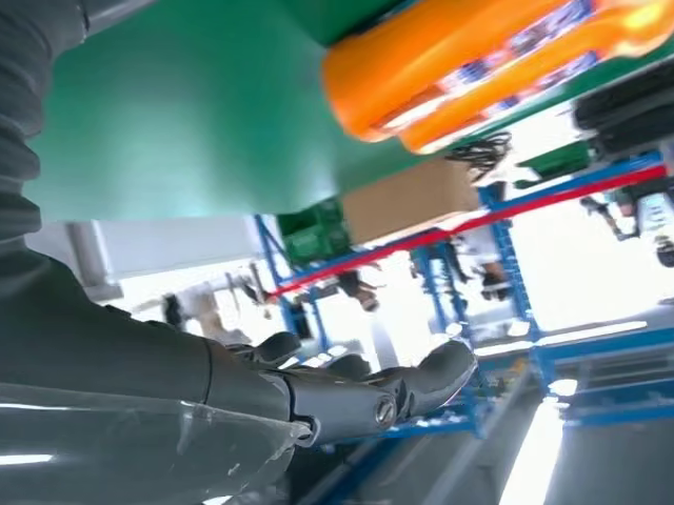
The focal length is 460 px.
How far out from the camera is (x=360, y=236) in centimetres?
96.6

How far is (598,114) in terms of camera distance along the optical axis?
0.746 m

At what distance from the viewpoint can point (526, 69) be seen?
38.2 cm

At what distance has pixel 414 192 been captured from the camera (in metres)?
0.899

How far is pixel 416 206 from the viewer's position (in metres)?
0.905

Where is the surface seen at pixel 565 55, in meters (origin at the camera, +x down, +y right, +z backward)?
(-0.164, 0.190, -0.371)

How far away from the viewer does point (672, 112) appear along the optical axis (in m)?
0.777

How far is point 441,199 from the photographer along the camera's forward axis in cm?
88.1

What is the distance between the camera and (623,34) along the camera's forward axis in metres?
0.353

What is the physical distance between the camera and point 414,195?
35.46 inches
